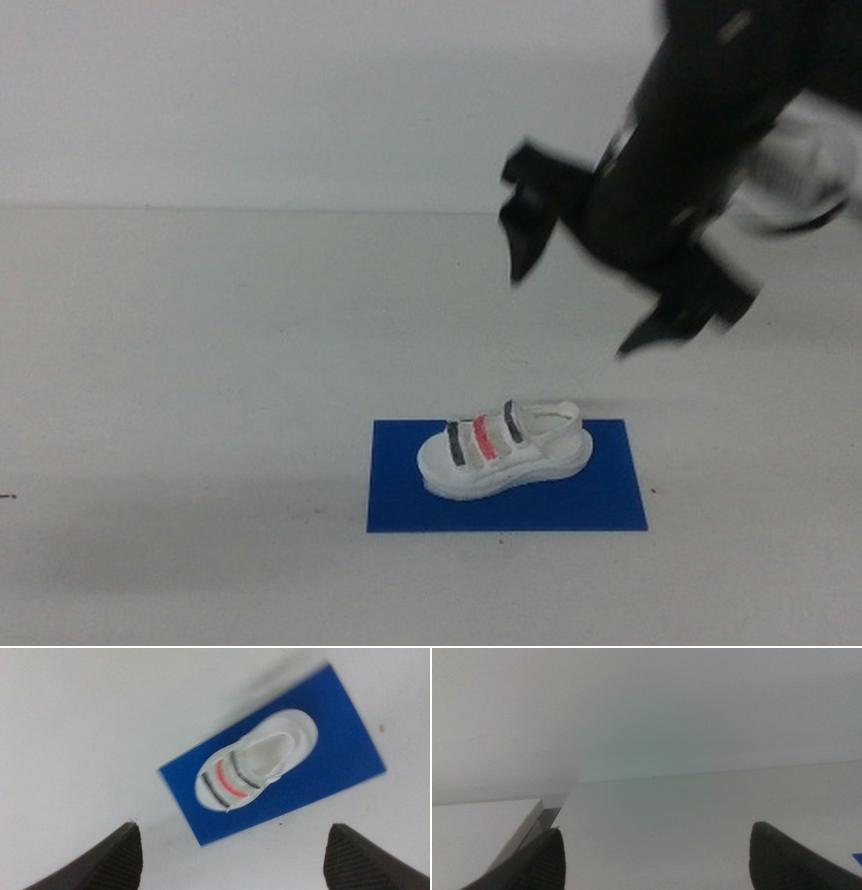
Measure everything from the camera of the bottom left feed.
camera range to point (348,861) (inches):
4
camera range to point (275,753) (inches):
10
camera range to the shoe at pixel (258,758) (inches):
10
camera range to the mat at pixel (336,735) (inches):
10
